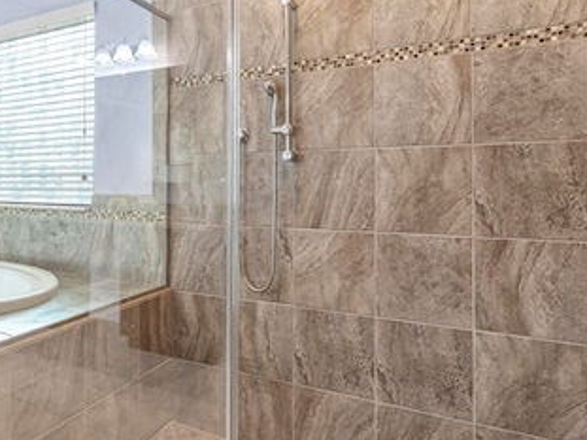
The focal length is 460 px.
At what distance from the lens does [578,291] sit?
1.60 meters

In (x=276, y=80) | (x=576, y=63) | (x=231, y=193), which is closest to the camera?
(x=231, y=193)

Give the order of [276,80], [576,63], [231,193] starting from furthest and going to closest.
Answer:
[276,80] > [576,63] > [231,193]

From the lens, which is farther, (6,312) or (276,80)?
(276,80)

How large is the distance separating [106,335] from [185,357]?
250mm

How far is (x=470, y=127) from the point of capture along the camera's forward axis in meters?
1.66

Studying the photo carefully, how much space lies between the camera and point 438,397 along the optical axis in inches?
68.7

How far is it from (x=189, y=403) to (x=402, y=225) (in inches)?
38.2

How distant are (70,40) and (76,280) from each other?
0.66m

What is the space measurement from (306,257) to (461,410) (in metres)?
0.71

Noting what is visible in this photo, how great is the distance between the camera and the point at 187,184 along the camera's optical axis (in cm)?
108

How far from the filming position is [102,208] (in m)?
1.15

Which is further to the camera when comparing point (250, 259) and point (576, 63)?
point (250, 259)

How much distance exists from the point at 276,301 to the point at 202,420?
811 millimetres

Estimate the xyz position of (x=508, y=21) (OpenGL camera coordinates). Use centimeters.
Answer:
(66, 64, -160)

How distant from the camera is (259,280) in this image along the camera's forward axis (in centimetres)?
191

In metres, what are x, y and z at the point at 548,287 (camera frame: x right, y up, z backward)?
(0.75, -0.20, -1.63)

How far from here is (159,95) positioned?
108 centimetres

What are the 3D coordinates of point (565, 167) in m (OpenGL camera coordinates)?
(0.79, 0.17, -1.59)

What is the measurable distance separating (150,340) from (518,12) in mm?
1514

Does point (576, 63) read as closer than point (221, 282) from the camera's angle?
No

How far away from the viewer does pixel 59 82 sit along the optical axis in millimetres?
1114

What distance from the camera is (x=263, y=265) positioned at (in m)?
1.91
